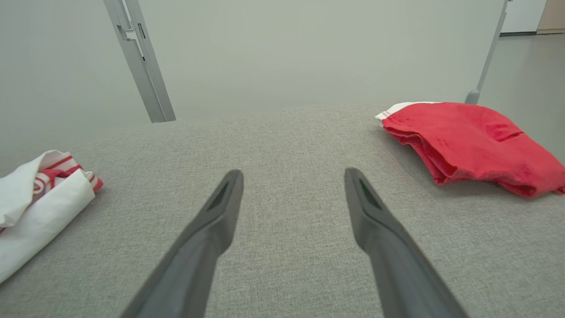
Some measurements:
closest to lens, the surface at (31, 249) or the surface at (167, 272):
The surface at (167, 272)
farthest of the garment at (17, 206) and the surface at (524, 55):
The surface at (524, 55)
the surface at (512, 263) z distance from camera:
7.6 in
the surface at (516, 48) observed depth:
112.1 in
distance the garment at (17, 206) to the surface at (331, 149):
12.2 in
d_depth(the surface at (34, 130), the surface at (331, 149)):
15.8 in
